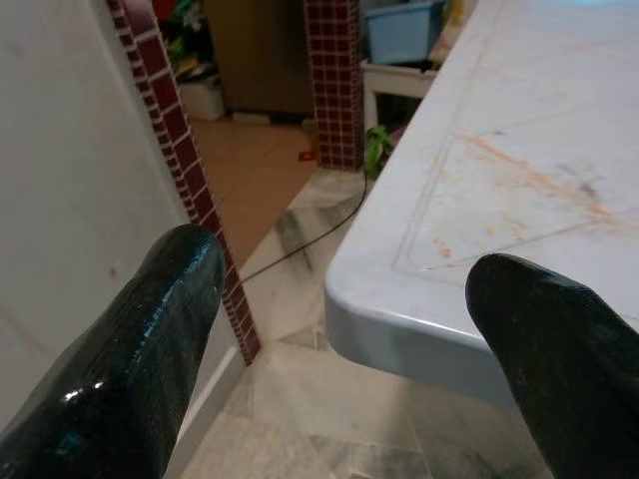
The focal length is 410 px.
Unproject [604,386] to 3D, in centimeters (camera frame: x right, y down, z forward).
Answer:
(4.2, 2.2, 6.0)

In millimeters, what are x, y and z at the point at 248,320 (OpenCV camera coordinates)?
(-180, 195, 961)

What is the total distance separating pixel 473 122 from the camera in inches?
12.21

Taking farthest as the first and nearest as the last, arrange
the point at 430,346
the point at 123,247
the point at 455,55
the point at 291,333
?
the point at 291,333 > the point at 123,247 > the point at 455,55 > the point at 430,346

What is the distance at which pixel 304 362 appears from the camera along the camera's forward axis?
1000 mm

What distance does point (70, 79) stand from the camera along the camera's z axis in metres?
0.501

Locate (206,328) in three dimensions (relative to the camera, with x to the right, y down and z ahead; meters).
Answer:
(-0.026, 0.020, 0.090)

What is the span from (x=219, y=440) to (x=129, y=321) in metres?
0.948

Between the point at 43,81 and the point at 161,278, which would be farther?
the point at 43,81

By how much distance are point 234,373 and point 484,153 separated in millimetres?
826

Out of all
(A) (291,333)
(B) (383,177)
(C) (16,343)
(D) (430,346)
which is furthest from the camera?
(A) (291,333)

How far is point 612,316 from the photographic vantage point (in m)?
0.068

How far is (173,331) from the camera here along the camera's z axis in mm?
69

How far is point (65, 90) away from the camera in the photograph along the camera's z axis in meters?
0.499

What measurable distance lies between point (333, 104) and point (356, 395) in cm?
95.2

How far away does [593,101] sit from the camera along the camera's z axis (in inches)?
12.80

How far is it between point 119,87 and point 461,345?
0.576m

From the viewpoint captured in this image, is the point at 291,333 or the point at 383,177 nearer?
the point at 383,177

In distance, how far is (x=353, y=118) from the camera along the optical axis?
1.411 meters

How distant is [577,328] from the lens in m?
0.067

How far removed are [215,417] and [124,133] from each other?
0.642 m

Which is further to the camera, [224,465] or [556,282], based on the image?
[224,465]
